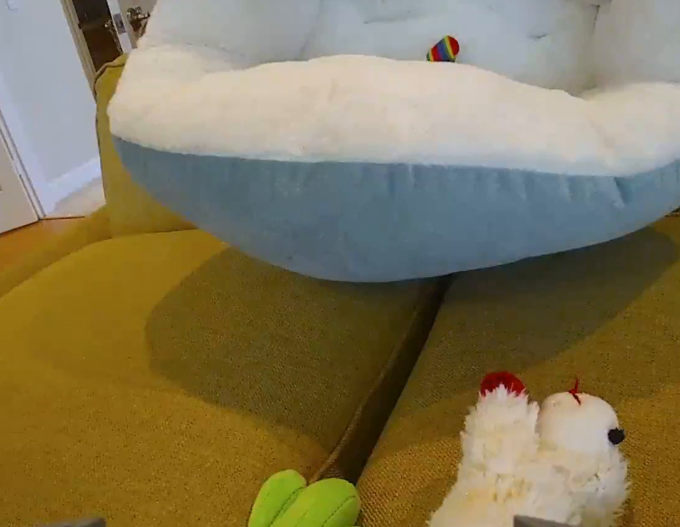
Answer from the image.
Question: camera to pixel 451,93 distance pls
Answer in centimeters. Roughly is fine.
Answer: 39 centimeters

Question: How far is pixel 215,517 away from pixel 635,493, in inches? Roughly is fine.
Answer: 9 inches

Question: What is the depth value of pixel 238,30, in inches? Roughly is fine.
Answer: 22 inches

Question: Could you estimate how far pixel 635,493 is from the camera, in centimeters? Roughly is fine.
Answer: 29 centimeters

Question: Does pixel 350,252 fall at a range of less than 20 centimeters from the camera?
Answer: no

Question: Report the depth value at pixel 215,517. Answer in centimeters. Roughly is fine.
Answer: 34 centimeters

